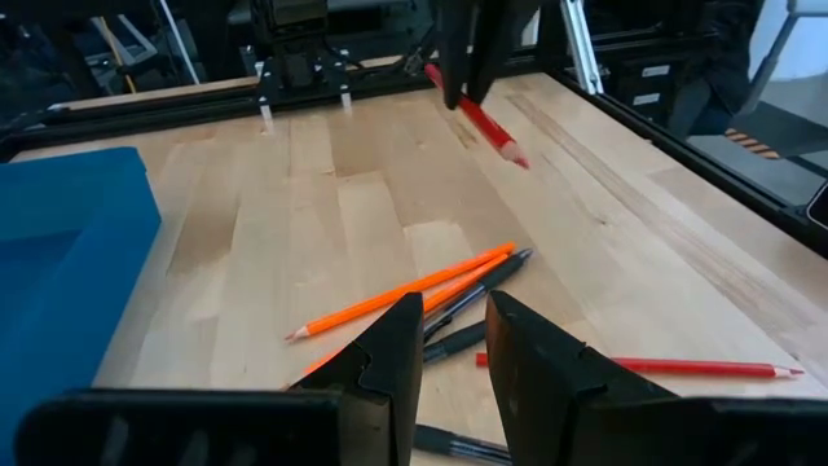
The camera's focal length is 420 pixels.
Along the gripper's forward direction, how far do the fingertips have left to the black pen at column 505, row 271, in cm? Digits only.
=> 16.9
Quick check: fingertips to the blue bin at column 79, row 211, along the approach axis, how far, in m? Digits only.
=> 0.257
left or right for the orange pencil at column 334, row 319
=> left
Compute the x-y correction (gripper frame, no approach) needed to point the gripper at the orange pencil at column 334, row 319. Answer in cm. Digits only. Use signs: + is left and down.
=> [+6.5, +8.7]
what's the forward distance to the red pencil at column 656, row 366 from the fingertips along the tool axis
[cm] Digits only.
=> 9.7
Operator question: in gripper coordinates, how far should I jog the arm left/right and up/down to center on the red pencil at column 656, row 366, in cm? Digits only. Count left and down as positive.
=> [-12.2, +9.1]
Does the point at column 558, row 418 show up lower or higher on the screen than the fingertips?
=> lower
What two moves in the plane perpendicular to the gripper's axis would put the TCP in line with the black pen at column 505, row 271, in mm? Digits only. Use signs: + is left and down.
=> [-50, +66]
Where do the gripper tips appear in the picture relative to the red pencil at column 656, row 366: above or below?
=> above
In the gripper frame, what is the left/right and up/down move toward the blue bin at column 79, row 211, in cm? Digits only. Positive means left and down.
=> [+31.3, +4.9]
